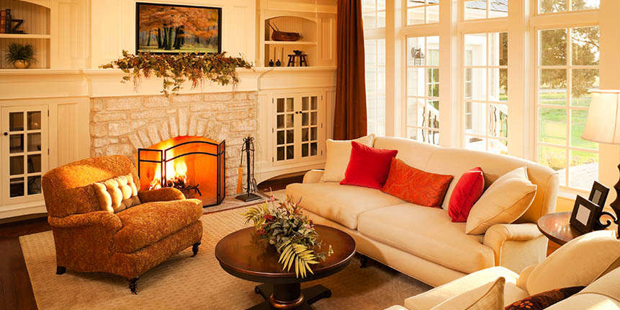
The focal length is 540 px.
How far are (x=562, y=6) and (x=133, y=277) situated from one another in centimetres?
422

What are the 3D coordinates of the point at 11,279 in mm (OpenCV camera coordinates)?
(-2236, 930, 4120)

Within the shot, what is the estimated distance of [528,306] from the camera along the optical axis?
73.5 inches

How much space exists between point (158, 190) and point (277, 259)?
169 cm

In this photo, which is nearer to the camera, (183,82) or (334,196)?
(334,196)

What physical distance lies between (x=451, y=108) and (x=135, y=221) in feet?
12.0

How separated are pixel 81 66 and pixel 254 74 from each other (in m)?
1.92

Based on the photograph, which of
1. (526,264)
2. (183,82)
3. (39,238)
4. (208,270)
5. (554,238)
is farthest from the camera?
(183,82)

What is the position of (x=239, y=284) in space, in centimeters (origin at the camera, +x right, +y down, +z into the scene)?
(-51, 93, 391)

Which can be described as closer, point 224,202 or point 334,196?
point 334,196

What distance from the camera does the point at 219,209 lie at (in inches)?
236

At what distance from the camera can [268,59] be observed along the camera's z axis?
7.36 meters

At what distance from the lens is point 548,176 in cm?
361

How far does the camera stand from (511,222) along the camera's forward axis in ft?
11.1

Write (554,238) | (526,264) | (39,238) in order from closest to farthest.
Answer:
(554,238) → (526,264) → (39,238)

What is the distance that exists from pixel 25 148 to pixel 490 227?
4489 millimetres

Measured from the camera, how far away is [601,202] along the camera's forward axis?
9.83ft

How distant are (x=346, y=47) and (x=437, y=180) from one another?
340 cm

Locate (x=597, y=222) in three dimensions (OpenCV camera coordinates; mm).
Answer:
(1591, 373, 2968)

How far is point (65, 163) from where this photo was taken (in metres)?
5.71

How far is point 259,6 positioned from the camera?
6800 mm

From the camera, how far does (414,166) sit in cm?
459
